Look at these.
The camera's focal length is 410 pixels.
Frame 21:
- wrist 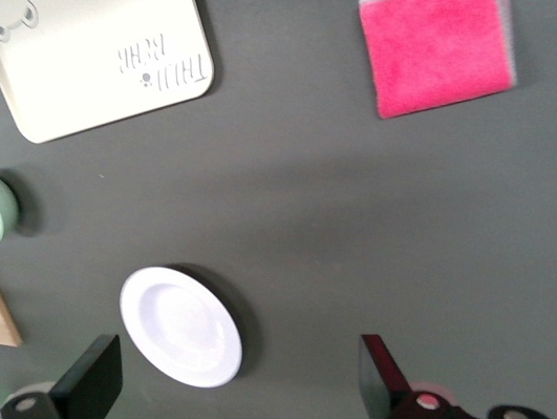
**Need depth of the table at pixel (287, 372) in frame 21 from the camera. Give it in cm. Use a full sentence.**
From the lens, the table at pixel (287, 372) in frame 21 is about 62.2 centimetres away.

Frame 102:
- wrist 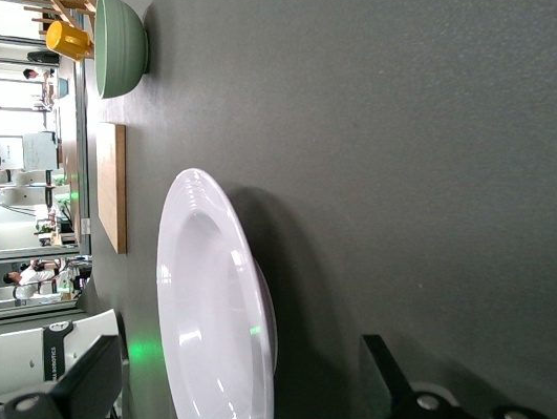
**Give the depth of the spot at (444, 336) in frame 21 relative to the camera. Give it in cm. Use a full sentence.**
Looking through the camera, the spot at (444, 336) in frame 21 is about 50.2 centimetres away.

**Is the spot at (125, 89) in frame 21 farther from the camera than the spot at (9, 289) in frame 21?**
no

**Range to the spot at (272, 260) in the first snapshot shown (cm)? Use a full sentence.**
The camera is separated from the spot at (272, 260) in the first snapshot shown by 55.5 centimetres.

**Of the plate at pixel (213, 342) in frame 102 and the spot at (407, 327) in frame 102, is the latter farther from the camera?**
no

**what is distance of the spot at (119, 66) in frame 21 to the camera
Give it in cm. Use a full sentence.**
The z-distance from the camera to the spot at (119, 66) in frame 21 is 52.9 centimetres.

